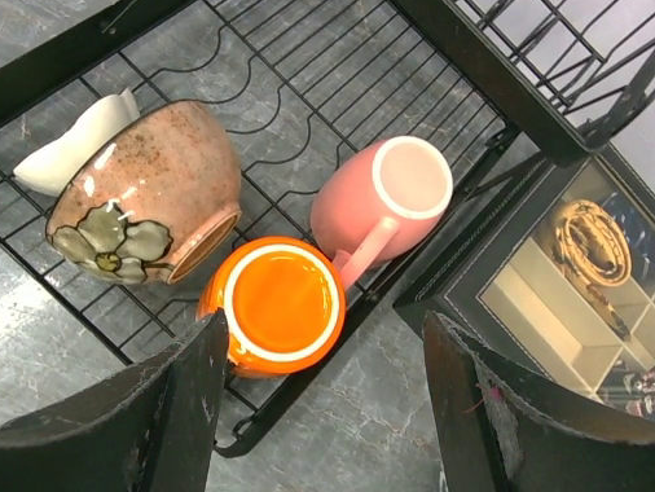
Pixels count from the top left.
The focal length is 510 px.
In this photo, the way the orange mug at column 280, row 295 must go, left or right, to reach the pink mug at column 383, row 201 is right.
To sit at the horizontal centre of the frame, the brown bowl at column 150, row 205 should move right.
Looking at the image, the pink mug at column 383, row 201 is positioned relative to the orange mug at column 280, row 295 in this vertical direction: up.
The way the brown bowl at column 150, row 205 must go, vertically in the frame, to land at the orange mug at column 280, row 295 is down.
